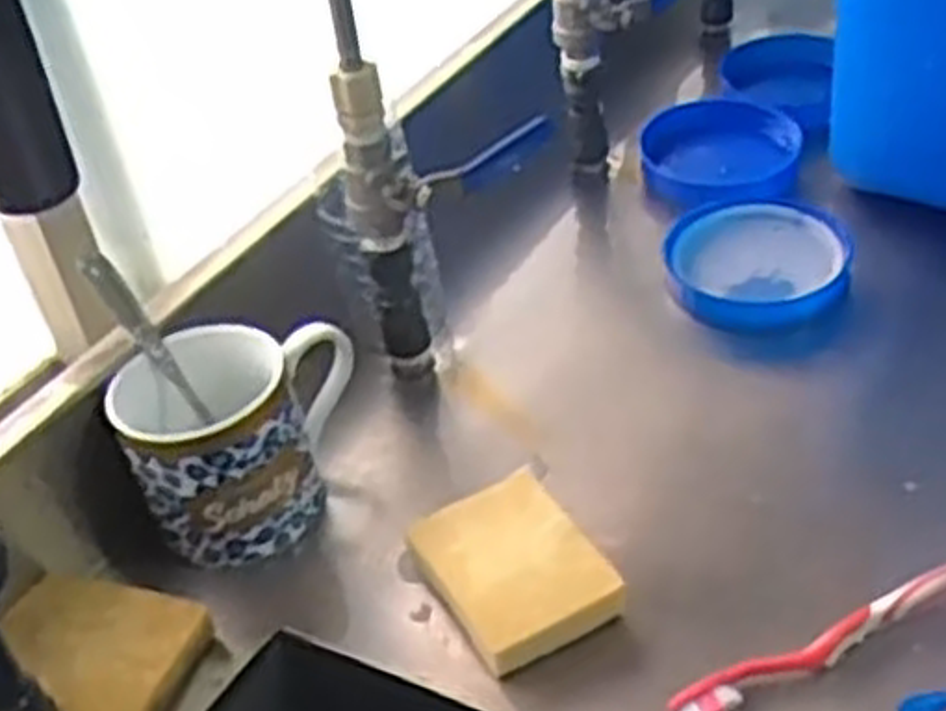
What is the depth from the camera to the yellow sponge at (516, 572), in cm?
65.8
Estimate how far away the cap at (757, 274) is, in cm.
85.2
